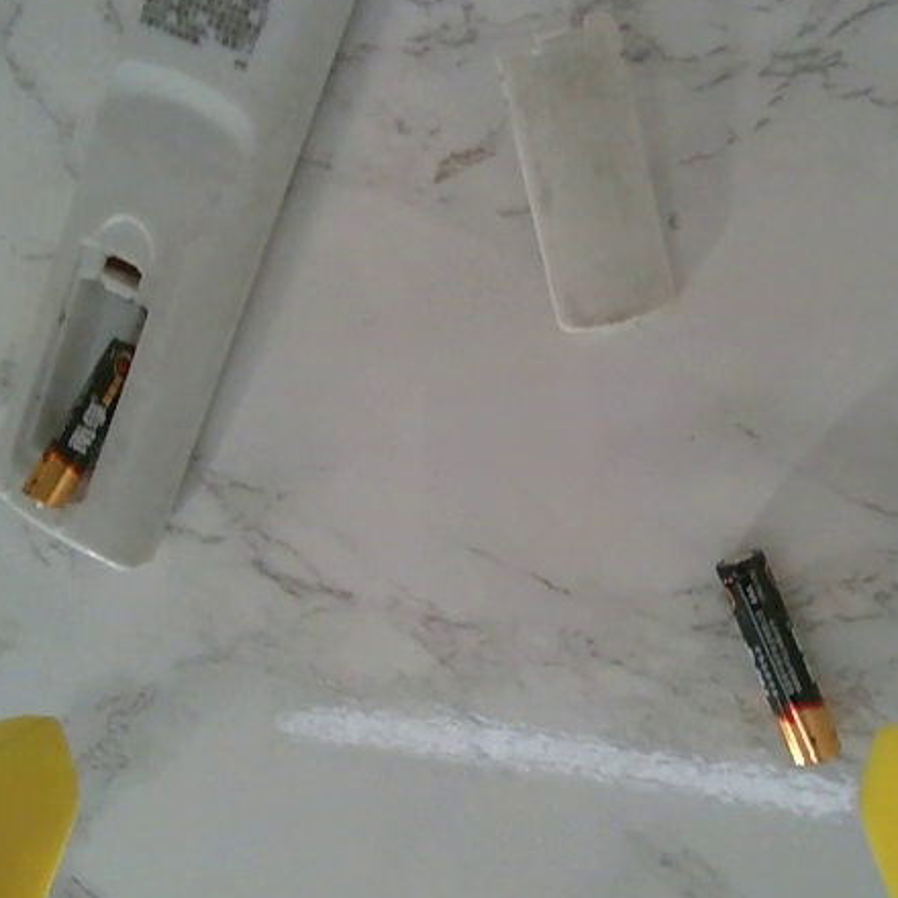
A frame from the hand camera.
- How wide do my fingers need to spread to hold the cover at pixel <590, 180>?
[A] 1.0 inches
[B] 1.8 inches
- A
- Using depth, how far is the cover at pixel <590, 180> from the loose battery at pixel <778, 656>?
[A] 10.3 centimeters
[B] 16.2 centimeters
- A
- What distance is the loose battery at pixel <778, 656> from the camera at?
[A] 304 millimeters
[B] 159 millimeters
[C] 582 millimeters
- B
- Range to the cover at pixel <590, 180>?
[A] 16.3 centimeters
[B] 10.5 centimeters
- A
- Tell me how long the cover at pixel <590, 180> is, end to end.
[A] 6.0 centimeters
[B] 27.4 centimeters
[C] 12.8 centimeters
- A
